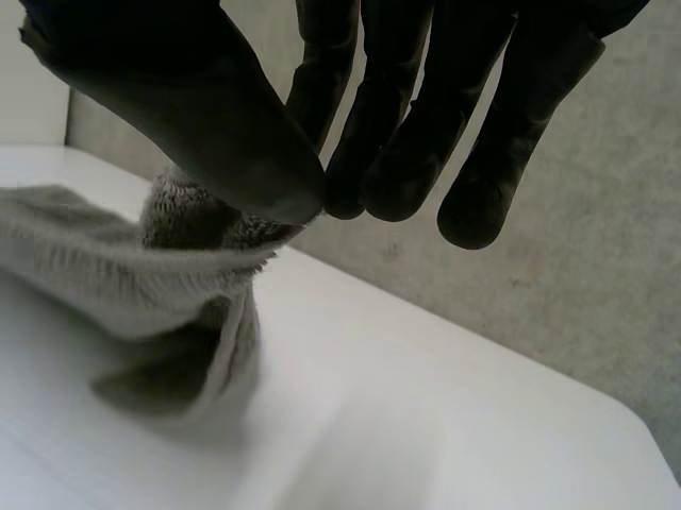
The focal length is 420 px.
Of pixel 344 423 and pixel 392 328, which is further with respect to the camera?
pixel 392 328

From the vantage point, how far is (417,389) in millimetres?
506

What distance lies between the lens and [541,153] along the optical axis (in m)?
0.61

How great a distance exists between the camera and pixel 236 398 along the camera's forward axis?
40.0cm

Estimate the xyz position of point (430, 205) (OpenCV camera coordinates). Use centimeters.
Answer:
(15.4, -7.6, 69.0)

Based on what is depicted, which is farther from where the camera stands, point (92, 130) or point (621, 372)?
point (92, 130)

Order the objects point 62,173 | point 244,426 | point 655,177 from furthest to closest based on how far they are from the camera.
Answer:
point 62,173, point 655,177, point 244,426

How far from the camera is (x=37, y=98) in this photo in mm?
846

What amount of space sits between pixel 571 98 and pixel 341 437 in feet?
1.79

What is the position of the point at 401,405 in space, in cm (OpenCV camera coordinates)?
(7.3, 17.2, 46.8)

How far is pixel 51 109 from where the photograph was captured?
88.1cm

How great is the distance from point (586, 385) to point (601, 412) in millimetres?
68

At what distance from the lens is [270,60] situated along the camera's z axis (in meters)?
0.73

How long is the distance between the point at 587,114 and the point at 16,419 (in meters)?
0.72

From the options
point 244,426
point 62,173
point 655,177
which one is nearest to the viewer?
point 244,426

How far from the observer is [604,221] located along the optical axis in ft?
1.98

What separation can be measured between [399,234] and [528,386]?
30.4 cm

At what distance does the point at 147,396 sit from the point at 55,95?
81.6 centimetres

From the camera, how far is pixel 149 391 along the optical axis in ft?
1.19

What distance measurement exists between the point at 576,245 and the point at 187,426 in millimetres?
577

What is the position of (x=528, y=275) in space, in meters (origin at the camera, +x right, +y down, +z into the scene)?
(0.301, 0.038, 0.657)

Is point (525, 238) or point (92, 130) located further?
point (92, 130)

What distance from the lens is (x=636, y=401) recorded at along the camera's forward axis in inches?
25.08
